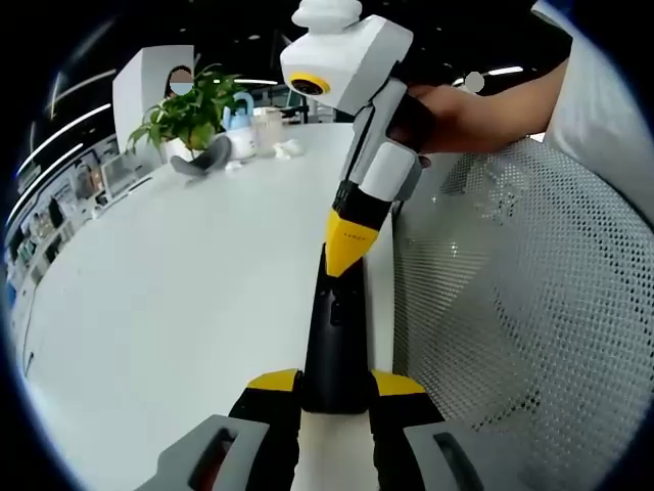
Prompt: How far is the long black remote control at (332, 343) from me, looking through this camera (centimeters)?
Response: 12.4 centimeters.

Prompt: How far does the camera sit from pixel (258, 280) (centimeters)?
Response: 18.5 centimeters.

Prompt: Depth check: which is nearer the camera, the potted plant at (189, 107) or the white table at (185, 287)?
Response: The white table.

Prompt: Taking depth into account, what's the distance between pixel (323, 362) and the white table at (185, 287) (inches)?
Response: 6.3 inches.

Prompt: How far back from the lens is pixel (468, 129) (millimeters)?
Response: 108 millimeters.

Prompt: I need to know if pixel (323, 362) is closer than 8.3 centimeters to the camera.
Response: No.

